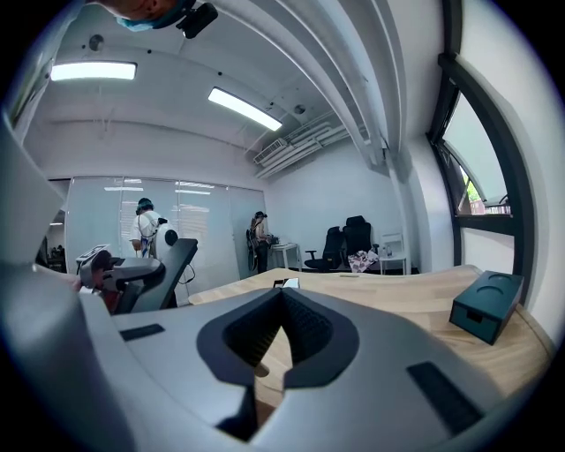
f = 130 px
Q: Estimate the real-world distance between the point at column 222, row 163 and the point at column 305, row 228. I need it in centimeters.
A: 260.3 cm
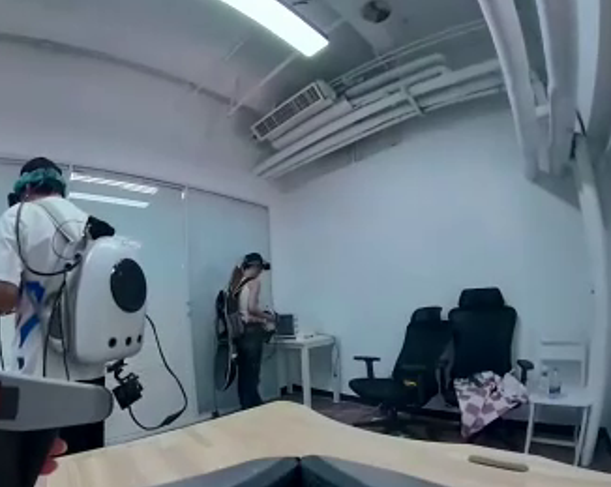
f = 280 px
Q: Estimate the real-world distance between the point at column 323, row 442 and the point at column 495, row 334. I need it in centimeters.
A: 189.2 cm
